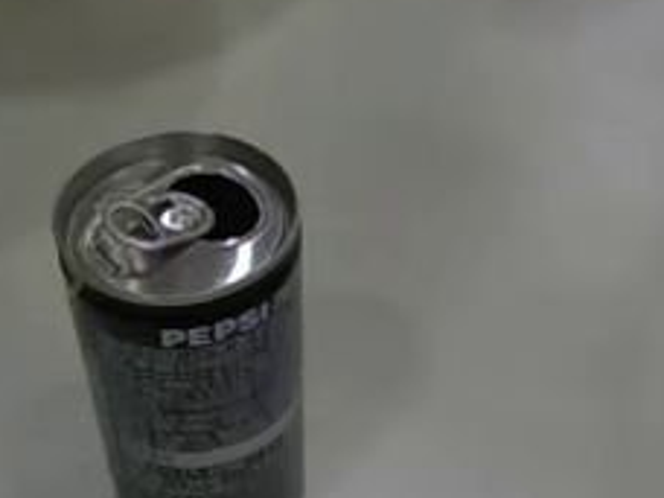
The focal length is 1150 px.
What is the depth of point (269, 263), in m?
0.236
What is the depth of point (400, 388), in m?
0.345
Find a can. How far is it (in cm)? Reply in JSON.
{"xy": [184, 289], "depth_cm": 23.1}
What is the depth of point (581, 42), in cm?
45.9
